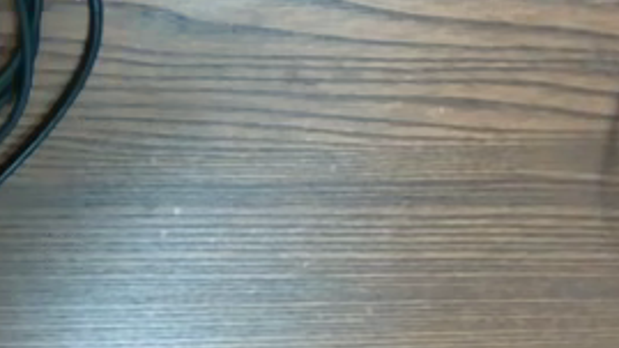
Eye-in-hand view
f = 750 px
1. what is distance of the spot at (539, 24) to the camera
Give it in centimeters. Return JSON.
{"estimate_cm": 30.7}
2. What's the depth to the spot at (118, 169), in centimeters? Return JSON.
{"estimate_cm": 28.3}
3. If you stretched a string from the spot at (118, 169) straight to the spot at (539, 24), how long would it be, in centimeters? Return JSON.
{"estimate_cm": 17.3}
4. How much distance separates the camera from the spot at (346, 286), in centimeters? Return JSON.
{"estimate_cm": 32.5}
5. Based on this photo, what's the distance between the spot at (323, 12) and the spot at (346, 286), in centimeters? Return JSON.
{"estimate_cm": 11.6}
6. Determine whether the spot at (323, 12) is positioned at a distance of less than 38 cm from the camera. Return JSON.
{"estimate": true}
